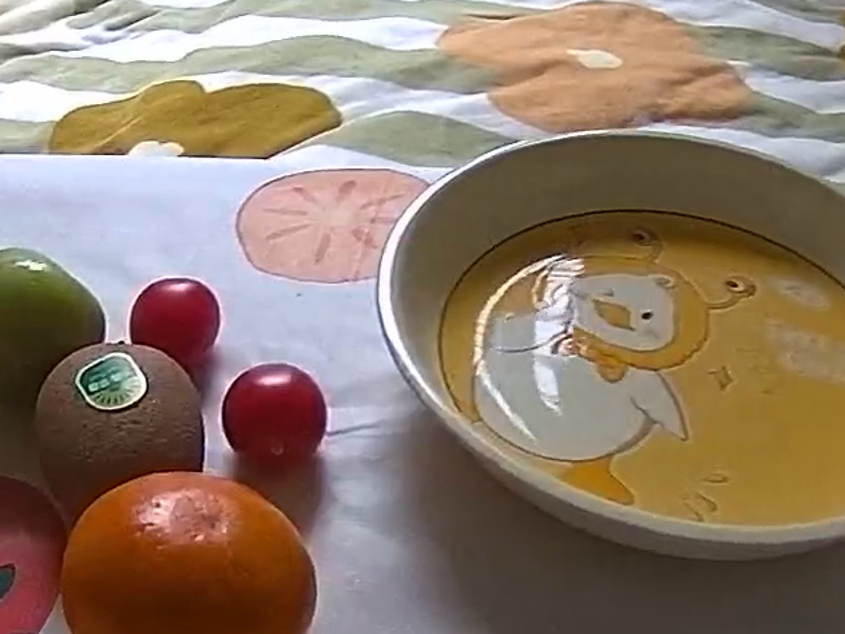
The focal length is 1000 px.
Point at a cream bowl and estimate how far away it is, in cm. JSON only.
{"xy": [538, 182], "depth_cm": 37.2}
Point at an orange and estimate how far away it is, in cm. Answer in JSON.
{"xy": [189, 587], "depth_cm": 22.4}
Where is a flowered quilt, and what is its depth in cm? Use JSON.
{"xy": [404, 26], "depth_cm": 94.0}
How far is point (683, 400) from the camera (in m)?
0.31
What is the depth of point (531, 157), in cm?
36.8
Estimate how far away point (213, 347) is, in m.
0.35
